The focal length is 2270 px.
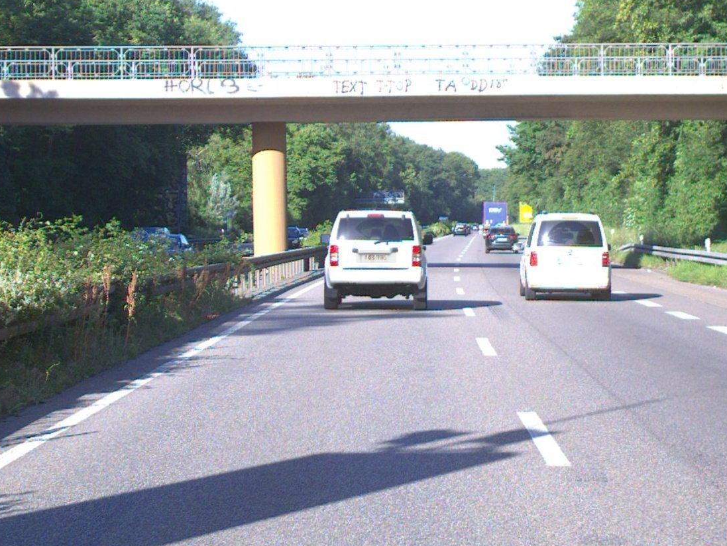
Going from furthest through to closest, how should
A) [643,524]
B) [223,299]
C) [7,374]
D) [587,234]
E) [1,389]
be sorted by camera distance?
[587,234], [223,299], [7,374], [1,389], [643,524]

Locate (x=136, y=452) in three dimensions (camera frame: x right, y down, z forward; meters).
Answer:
(-1.49, 1.16, 14.90)

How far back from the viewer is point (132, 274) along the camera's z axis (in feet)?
85.2

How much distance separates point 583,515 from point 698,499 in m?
1.10

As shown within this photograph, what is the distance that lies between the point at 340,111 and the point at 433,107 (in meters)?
2.93

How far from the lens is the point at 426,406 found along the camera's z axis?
1885cm

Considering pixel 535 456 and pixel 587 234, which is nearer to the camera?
pixel 535 456

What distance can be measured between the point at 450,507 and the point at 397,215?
1066 inches

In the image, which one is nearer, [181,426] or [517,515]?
[517,515]

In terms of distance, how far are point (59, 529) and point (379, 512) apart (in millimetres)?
1754

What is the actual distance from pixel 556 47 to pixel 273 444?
181 feet

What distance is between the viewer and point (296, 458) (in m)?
14.6

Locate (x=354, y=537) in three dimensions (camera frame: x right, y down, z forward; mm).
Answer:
(-43, 1266, 10940)

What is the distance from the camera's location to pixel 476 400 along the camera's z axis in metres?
19.2

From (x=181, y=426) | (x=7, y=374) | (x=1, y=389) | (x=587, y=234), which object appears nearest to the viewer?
(x=181, y=426)

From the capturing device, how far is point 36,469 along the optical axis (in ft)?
45.8

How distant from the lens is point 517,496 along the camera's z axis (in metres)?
12.7

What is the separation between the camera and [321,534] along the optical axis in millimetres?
11074

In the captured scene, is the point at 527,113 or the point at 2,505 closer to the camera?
the point at 2,505

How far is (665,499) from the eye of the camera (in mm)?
12622

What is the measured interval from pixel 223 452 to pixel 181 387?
5657mm

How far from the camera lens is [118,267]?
89.3ft

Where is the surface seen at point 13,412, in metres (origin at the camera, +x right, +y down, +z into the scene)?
(-2.68, 1.06, 17.41)
